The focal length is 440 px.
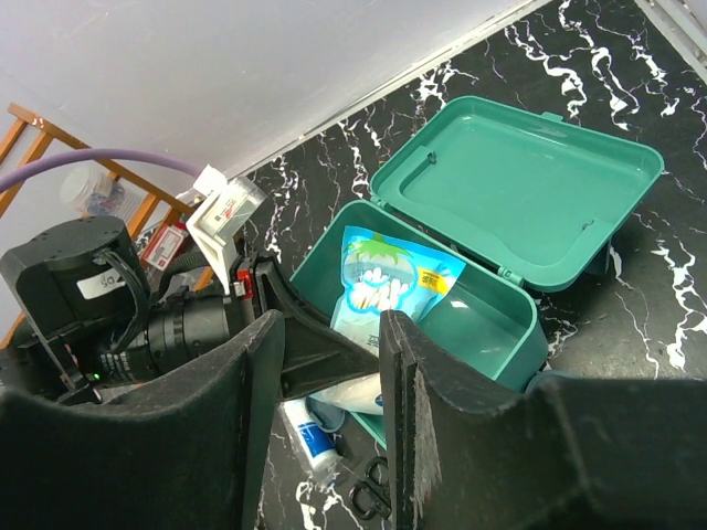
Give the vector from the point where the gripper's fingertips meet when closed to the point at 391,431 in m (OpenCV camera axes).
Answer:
(0.018, 0.028, -0.029)

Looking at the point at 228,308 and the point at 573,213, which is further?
the point at 573,213

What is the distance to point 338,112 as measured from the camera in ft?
2.23

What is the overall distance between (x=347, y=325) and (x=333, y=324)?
0.52 inches

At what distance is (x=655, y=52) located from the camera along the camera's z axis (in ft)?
1.52

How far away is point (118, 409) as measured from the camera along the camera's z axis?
6.3cm

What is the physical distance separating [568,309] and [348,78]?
0.45 meters

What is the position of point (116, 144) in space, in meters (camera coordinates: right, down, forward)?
(-0.377, -0.198, 0.683)

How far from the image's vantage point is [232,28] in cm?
56.0

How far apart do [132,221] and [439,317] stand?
402 millimetres

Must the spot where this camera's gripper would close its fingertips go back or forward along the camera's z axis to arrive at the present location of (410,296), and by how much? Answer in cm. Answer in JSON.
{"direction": "forward", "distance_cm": 16.8}

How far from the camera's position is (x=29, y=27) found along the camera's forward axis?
52.3 centimetres

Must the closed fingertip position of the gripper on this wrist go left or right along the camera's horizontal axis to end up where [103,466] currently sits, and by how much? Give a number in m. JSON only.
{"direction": "left", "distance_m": 0.019}

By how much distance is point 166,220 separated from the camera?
0.72 metres

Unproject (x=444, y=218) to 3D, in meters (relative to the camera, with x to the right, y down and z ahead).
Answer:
(0.081, -0.046, 0.388)

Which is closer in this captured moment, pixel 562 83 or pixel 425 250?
pixel 425 250

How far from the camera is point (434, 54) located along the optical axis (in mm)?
622

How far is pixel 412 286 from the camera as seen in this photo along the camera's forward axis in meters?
0.32

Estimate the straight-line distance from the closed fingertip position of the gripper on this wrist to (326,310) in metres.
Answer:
0.33

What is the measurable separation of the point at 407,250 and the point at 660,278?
246mm

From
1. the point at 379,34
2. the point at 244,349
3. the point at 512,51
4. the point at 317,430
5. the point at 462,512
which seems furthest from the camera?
the point at 379,34

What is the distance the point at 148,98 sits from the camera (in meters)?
0.63

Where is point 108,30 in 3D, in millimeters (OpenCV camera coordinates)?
(-309, -300, 540)

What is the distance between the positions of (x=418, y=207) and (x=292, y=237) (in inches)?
10.47

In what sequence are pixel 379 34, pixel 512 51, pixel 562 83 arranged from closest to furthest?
1. pixel 562 83
2. pixel 512 51
3. pixel 379 34

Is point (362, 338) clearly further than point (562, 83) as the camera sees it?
No

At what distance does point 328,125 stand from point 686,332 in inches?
20.82
